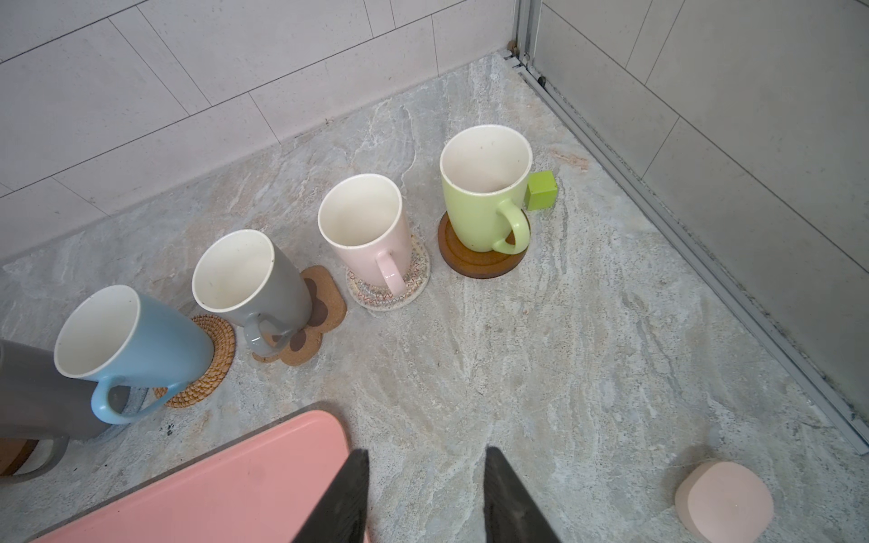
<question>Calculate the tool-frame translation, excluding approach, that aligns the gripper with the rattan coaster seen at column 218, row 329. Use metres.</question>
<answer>0.257 metres left / 0.125 metres down</answer>
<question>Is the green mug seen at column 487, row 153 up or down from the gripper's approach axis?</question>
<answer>up</answer>
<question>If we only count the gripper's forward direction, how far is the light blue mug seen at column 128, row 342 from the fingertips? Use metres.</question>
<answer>~0.155 metres</answer>
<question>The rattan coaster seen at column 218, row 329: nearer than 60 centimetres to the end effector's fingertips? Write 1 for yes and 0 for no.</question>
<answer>1</answer>
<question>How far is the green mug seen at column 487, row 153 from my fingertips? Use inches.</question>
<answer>~11.4 inches</answer>
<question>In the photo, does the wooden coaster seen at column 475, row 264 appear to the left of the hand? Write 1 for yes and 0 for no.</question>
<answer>0</answer>
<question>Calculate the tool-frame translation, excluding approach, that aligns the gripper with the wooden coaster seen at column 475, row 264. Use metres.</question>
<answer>0.060 metres right / 0.047 metres down</answer>
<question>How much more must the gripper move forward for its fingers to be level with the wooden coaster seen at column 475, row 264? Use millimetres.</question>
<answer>~264 millimetres</answer>
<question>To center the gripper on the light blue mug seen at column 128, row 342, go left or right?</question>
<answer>left</answer>
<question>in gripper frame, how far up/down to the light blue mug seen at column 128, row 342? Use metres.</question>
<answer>0.070 metres down</answer>
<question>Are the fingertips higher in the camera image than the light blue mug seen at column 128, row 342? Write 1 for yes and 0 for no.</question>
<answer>0</answer>
